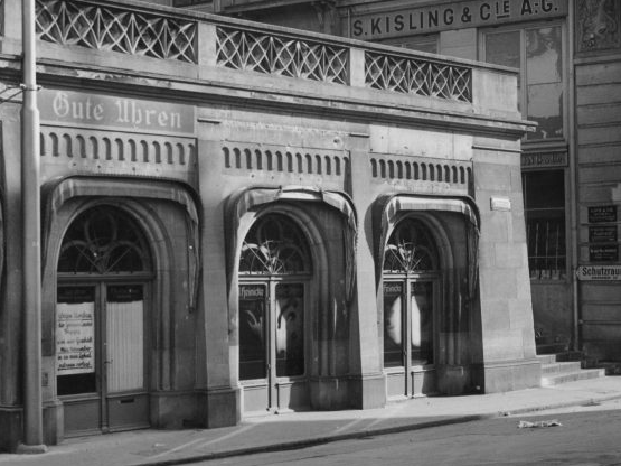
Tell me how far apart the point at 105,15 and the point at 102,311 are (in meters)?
4.39

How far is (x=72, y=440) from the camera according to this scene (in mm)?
18082

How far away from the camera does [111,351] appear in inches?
750

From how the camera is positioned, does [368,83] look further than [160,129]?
Yes

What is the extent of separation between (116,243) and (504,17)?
14.6 meters

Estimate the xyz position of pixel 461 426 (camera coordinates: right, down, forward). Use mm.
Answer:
(2444, 3123, 20425)

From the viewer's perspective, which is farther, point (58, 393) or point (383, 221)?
point (383, 221)

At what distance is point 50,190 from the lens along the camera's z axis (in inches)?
697

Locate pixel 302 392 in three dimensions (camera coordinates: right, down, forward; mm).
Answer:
(-136, 2763, 21914)

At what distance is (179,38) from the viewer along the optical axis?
64.7 ft

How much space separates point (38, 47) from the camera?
1787 centimetres

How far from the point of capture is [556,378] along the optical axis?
26884 mm

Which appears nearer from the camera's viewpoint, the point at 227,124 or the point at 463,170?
the point at 227,124

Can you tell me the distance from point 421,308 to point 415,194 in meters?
2.35

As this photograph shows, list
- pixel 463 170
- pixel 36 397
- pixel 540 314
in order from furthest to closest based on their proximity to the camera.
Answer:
pixel 540 314
pixel 463 170
pixel 36 397

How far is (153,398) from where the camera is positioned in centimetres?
1944

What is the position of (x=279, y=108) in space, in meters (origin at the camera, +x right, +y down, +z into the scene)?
(-0.52, -2.05, 20.95)

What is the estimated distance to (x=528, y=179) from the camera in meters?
30.5

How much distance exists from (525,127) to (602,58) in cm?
502

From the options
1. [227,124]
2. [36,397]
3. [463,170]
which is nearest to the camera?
[36,397]

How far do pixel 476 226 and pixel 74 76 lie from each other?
9.30 meters

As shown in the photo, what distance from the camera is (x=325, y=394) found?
71.8 ft

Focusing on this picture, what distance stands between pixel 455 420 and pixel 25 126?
28.1ft
